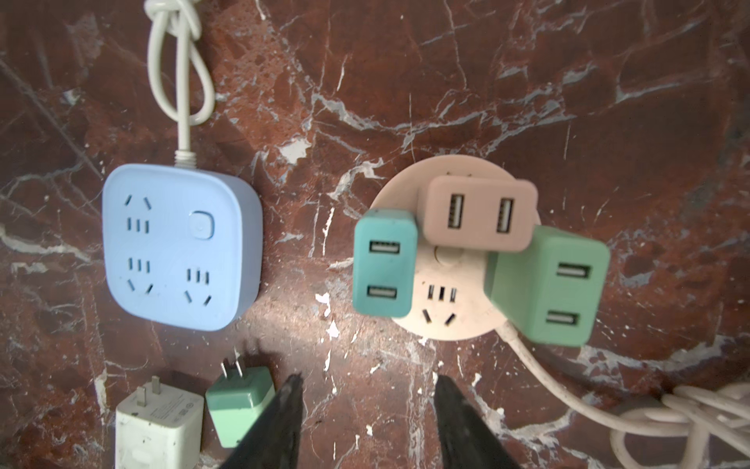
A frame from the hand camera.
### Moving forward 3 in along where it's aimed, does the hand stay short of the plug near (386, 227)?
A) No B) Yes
A) No

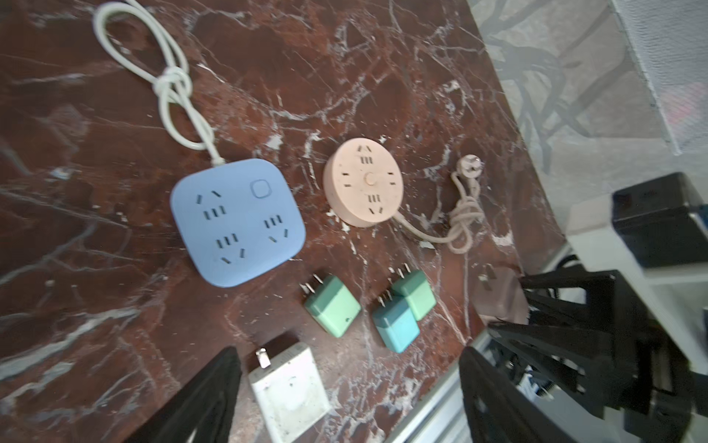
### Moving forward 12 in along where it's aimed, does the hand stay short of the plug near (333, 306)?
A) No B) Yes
A) No

